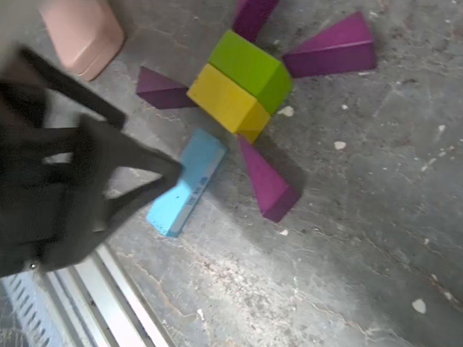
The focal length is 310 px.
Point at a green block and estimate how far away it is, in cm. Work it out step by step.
Position in the image: (239, 59)
Edges: (219, 41), (286, 96)
Span in the image = sqrt((286 - 219)^2 + (96 - 41)^2) = 87 px
Real span: about 6.6 cm
Depth = focal length * real span / span in the image = 310 * 6.6 / 87 = 23.5 cm
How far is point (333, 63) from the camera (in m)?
0.222
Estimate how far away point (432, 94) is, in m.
0.206
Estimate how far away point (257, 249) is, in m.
0.236
